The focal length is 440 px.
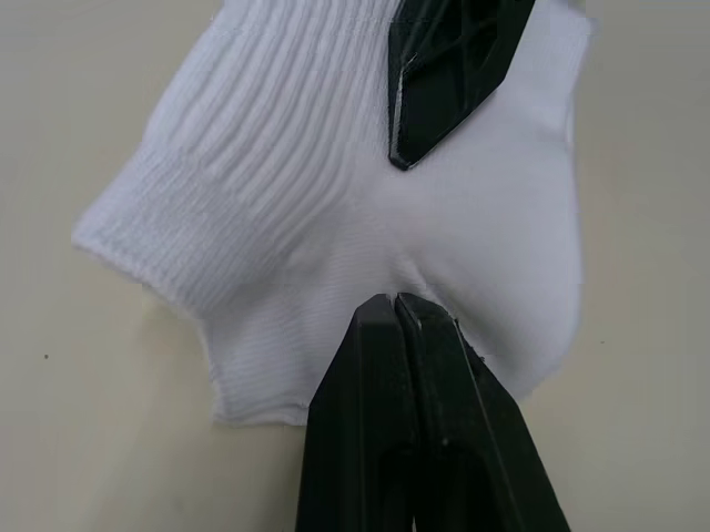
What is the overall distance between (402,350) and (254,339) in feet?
0.106

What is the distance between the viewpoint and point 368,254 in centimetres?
9.7

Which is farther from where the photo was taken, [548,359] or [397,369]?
[548,359]

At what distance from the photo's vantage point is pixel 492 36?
96 mm

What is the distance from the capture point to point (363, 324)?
2.79 inches

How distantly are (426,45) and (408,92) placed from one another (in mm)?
10

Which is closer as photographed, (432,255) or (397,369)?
(397,369)

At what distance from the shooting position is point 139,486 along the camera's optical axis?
0.094m

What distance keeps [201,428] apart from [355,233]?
54 millimetres

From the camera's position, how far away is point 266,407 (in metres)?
0.087

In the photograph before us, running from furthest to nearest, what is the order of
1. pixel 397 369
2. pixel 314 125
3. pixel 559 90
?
pixel 559 90 > pixel 314 125 > pixel 397 369

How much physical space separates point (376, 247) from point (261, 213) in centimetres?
3.0

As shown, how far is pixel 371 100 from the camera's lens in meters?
0.093

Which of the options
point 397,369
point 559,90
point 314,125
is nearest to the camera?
point 397,369

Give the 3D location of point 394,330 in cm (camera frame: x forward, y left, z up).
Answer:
(7.1, -0.6, -1.1)

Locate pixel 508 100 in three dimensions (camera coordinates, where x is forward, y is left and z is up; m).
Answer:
(0.110, -0.039, 0.041)

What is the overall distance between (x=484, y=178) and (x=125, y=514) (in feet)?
0.357

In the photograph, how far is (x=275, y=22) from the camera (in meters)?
0.078

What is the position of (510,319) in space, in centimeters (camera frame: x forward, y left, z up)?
(9.2, -3.3, -1.2)

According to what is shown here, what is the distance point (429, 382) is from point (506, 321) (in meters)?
0.037

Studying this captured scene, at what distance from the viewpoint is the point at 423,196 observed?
0.100 m

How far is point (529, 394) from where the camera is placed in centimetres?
9.5
